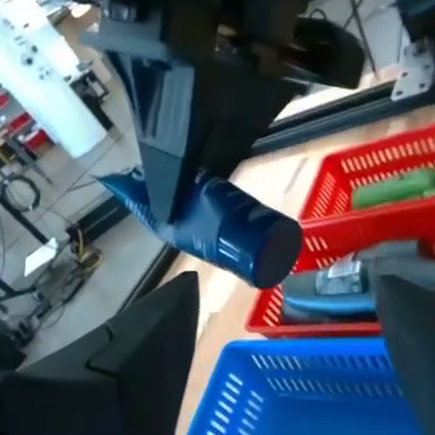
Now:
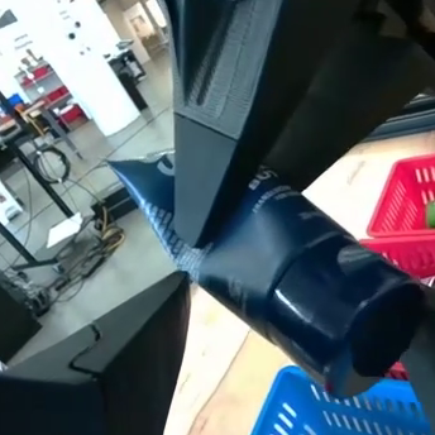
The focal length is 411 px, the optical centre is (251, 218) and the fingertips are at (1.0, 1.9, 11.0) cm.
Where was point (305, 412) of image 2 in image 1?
[250, 380]
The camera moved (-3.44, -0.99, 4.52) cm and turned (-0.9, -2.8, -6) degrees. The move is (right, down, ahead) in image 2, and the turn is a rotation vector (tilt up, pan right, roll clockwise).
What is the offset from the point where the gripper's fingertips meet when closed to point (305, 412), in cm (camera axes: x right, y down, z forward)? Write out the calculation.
In image 1: (250, 380)
Lens distortion: small
Without the rotation = (250, 380) rotated by (0.9, 2.8, 6) degrees = (254, 373)
Parallax in x = 254 - 305 = -51 px
Pixels from centre = 254 - 251 = 3 px
Depth = (focal length × move right - pixels from centre × move ahead) / parallax = (411 × (-3.44) - 3 × 4.52) / (-51) = (-1413.84 - 13.56) / (-51) = -1427.4 / (-51) = 28.0 cm
Right of the camera = (x - centre x) × depth / focal length = (305 - 251) × 28.0 / 411 = 3.7 cm
Down from the camera = (y - centre y) × depth / focal length = (412 - 218) × 28.0 / 411 = 13.2 cm
From the fingertips = (right, down, depth) - fingertips = (3.7, 13.2, 28.0) - (1.0, 1.9, 11.0) = (2.7, 11.3, 17.0) cm
Between the fingers? no
